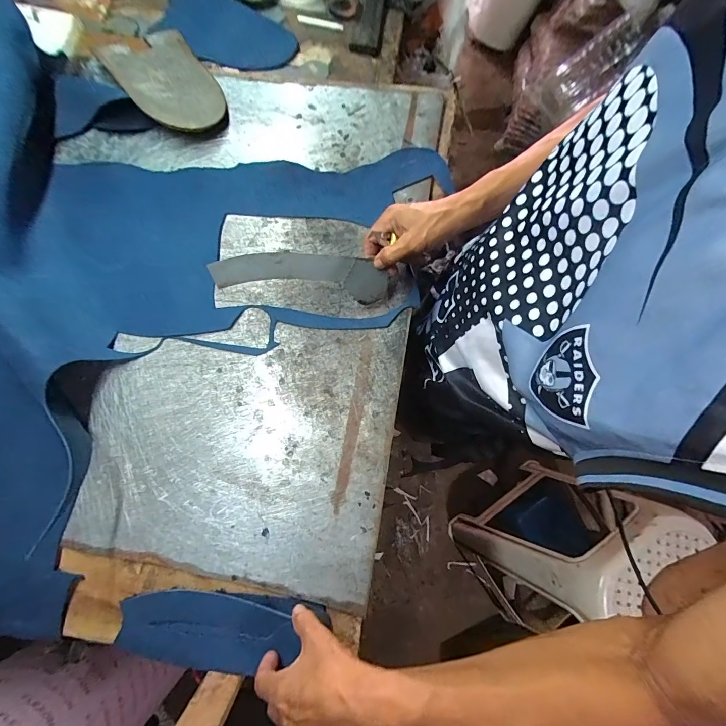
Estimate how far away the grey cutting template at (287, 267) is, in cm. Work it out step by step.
Opposite edges: (207, 265), (388, 285)
Real size ≈ 23.3 cm
Size in pixels = √((388 − 207)² + (285 − 265)²) = 182 px
Focal length ≈ 360 px
Depth = focal length × real size ÷ size in pixels = 360 × 23.3 ÷ 182 = 46.1 cm
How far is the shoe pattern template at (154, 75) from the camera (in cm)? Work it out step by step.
Opposite edges: (98, 50), (224, 120)
Real size ≈ 24.2 cm
Size in pixels = √((224 − 98)² + (120 − 50)²) = 144 px
Depth = focal length × real size ÷ size in pixels = 360 × 24.2 ÷ 144 = 60.5 cm
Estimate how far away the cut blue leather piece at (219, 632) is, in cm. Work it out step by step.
Opposite edges: (120, 629), (300, 643)
Real size ≈ 20.3 cm
Size in pixels = √((300 − 120)² + (643 − 629)²) = 181 px
Depth = focal length × real size ÷ size in pixels = 360 × 20.3 ÷ 181 = 40.4 cm
